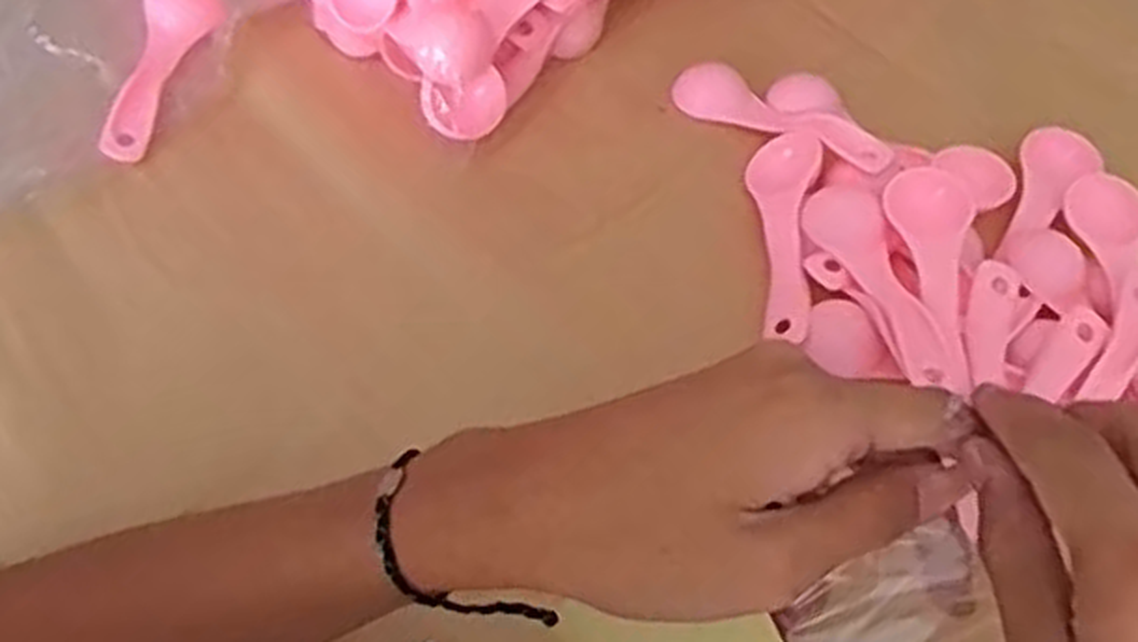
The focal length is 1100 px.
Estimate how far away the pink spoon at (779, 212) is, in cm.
46.8
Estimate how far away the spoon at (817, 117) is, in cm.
50.8
